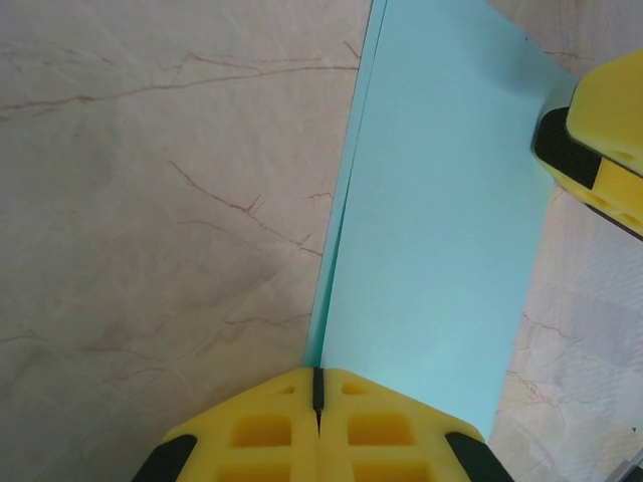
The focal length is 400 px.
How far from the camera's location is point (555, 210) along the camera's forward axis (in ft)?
0.493

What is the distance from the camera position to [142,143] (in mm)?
60

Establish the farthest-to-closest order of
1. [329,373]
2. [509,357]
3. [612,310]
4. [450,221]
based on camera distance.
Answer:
[612,310] → [509,357] → [450,221] → [329,373]

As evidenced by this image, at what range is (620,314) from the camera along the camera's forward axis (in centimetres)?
23.4

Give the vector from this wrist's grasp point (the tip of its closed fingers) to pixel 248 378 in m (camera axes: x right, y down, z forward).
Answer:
(-0.015, -0.007, -0.010)

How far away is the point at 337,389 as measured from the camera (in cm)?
7.9

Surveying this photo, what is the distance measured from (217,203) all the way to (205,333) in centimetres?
2.5

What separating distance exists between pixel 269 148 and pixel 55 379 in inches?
2.04

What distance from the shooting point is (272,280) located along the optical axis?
0.081m

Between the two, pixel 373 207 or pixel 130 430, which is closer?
pixel 130 430

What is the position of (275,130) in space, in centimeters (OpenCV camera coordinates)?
(-0.7, -2.1, 7.3)

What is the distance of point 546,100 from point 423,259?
71 mm

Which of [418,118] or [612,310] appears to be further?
[612,310]

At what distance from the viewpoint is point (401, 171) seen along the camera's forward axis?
9.5cm

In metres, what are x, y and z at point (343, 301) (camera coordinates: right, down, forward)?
(0.006, 0.014, 0.094)

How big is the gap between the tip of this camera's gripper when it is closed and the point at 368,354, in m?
0.018

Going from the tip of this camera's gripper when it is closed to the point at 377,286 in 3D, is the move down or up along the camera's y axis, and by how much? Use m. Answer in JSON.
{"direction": "up", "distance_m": 0.024}

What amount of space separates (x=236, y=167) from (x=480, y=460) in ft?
0.197

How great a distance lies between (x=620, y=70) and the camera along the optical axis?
0.279 ft

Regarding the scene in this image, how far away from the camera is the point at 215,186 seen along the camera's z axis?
0.226ft

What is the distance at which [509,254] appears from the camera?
13.7cm

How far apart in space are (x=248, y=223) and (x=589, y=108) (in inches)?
3.22

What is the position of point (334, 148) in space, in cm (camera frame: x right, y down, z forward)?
(0.4, -2.0, 8.2)

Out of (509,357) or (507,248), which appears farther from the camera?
(509,357)

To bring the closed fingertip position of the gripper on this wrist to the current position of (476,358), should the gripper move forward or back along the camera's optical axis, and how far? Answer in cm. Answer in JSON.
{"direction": "forward", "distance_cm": 4.8}

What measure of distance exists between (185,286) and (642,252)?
0.270 metres

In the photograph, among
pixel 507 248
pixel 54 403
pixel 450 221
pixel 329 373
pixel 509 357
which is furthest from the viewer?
pixel 509 357
